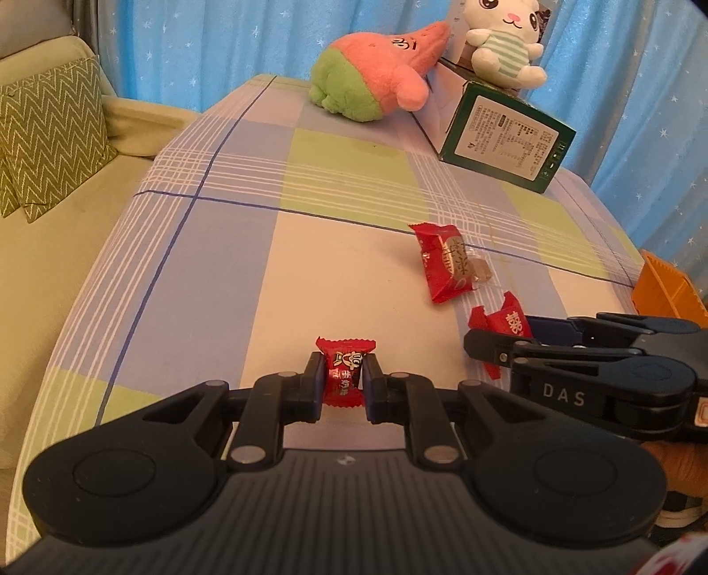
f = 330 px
What distance is the spot at (297, 289) from the camera at?
Options: 9.0 in | 14.3 in
9.0 in
What depth would a depth sensor at the camera report for the spot at (521, 164)?
Options: 29.1 in | 16.7 in
16.7 in
the depth at the spot at (355, 104)?
Options: 63.9 in | 32.4 in | 8.3 in | 16.4 in
16.4 in
i need the depth for the spot at (284, 178)
Options: 3.6 in | 2.0 in | 6.7 in | 12.2 in
12.2 in
nearer the camera? the spot at (427, 278) or the spot at (330, 46)
Options: the spot at (427, 278) | the spot at (330, 46)
the spot at (427, 278)
